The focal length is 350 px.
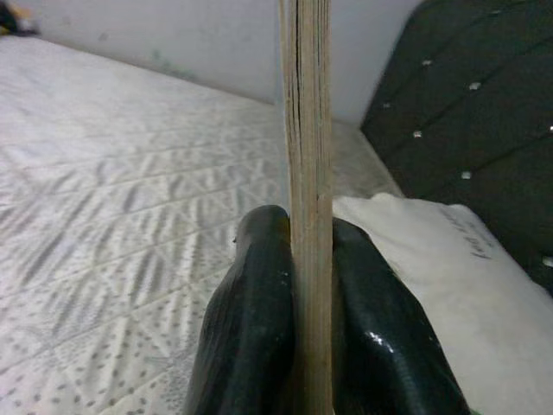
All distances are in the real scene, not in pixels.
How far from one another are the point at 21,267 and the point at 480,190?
880 millimetres

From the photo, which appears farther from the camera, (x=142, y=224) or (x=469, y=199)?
(x=469, y=199)

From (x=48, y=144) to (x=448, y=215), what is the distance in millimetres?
831

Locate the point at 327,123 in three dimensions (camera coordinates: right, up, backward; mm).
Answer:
(10, 17, -71)

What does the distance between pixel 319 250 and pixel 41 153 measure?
81.9cm

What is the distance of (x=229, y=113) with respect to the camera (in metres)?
1.187

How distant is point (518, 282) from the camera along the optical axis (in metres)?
0.528

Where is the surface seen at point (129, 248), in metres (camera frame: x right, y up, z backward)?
(-0.246, -0.068, -0.574)

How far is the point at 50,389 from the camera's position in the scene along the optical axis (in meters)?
0.381

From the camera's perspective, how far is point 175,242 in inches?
24.35

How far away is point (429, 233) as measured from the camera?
609 millimetres

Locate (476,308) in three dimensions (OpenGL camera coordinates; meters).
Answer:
(0.266, -0.136, -0.472)

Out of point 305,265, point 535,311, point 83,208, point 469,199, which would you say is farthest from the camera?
point 469,199

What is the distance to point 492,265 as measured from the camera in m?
0.546

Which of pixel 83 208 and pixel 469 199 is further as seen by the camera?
pixel 469 199

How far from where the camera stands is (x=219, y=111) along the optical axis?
1181 mm

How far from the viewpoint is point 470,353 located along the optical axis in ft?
1.398

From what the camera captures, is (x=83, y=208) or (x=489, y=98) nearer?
(x=83, y=208)

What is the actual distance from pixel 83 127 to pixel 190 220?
1.309 ft

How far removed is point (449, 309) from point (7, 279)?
0.595 m

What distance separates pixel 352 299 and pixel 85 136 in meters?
0.896

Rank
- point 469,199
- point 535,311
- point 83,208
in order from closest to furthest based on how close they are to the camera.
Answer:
point 535,311, point 83,208, point 469,199

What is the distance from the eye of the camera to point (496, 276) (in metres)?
0.524
